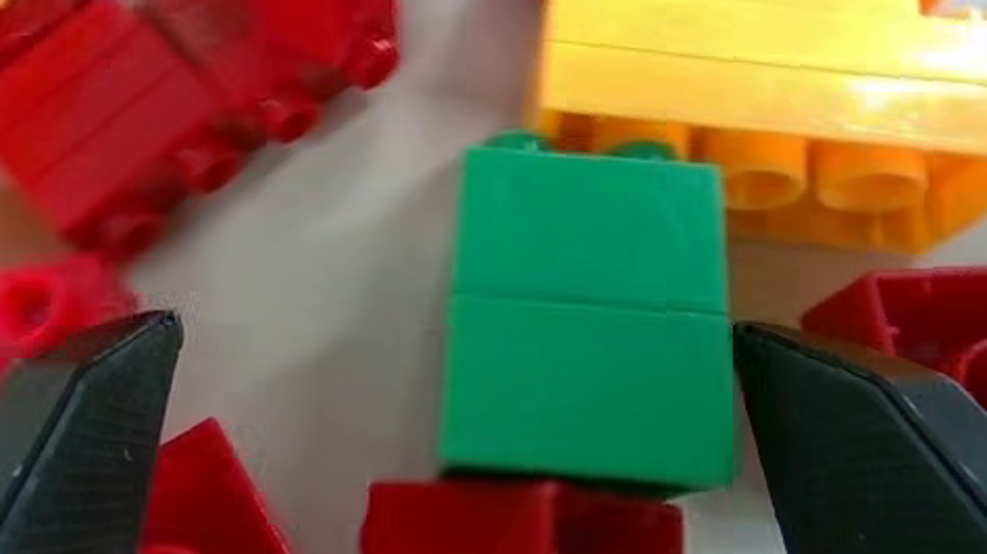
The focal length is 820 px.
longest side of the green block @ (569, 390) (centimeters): 3
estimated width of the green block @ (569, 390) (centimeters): 2
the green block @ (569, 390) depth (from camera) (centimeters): 9
